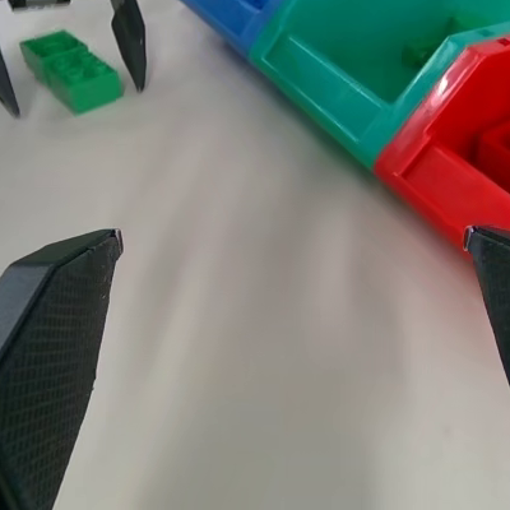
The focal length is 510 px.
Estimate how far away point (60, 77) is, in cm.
28.8
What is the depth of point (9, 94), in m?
0.280
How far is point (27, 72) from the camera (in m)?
0.326
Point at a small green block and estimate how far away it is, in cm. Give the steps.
Pixel: (40, 51)
Edge pixels: (30, 66), (68, 32)
Span in the image = sqrt((68 - 30)^2 + (66 - 32)^2) = 51 px
Actual span: about 3.2 cm
Distance from the camera = focal length * actual span / span in the image = 510 * 3.2 / 51 = 32.0 cm
